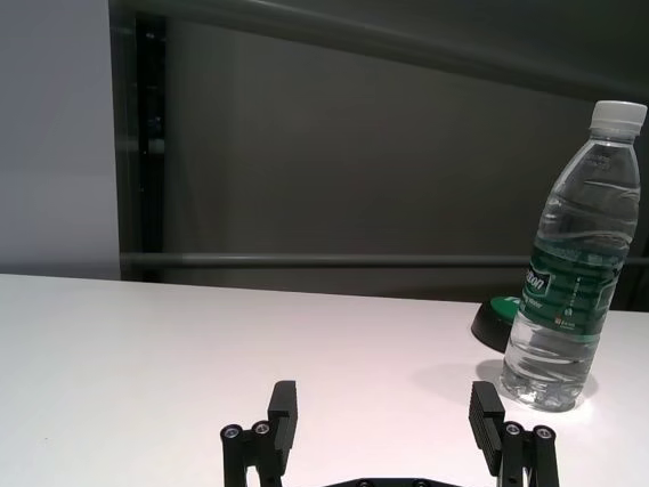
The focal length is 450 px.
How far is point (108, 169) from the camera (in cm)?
42.4
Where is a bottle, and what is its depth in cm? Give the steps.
Pixel: (589, 217)
Edge pixels: (528, 404), (628, 103)
Apparent span = sqrt((628 - 528)^2 + (404 - 103)^2) = 317 px
Real span ≈ 21.1 cm
Distance from the camera = focal length * real span / apparent span = 450 * 21.1 / 317 = 30.0 cm
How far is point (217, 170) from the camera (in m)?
0.798
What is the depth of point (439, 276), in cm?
106.1
